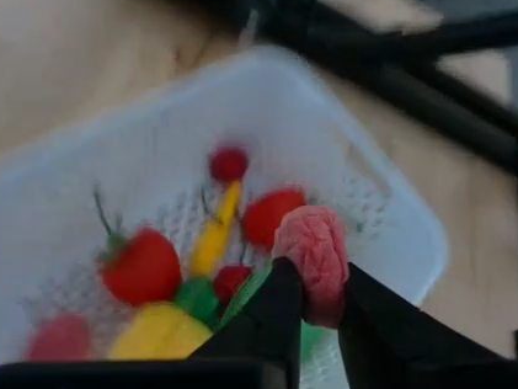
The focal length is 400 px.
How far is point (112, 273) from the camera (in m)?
0.223
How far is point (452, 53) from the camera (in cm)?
32.7
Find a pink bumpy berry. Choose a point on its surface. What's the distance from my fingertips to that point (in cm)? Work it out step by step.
Where the fingertips would meet: pixel (317, 284), depth ≈ 11.0 cm
Pink bumpy berry: pixel (310, 245), depth ≈ 9.7 cm
Ahead = object depth - fingertip depth = 9.7 - 11.0 = -1.3 cm
Right of the fingertips ≈ -0.3 cm
Down from the fingertips ≈ -1.1 cm
Distance = √(ahead² + right² + down²) = √((-1.3)² + (-0.3)² + (-1.1)²) = 1.7 cm
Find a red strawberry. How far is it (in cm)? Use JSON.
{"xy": [140, 266], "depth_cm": 22.0}
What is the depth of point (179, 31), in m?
0.339
